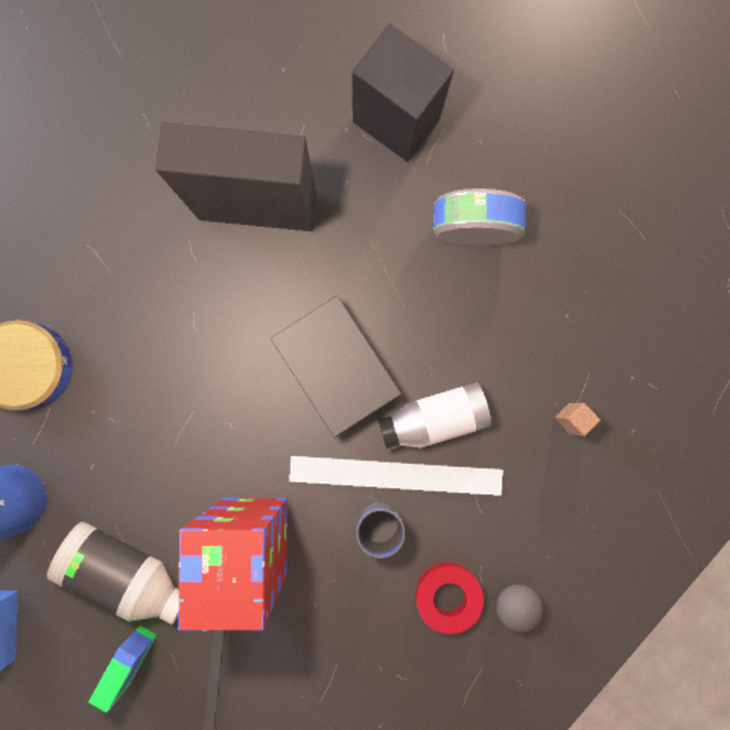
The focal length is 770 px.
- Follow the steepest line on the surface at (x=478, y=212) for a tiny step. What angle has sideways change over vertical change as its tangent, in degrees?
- 80°
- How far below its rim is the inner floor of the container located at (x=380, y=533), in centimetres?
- 5.8 cm
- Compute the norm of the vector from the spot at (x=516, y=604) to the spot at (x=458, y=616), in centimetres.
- 5.7 cm
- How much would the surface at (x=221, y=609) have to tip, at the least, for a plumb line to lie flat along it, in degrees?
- 90°
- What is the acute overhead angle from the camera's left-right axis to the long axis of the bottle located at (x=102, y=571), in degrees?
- 27°
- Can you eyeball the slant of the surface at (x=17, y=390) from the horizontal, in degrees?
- 0°
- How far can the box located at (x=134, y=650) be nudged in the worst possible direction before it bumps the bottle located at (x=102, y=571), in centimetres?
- 1.3 cm
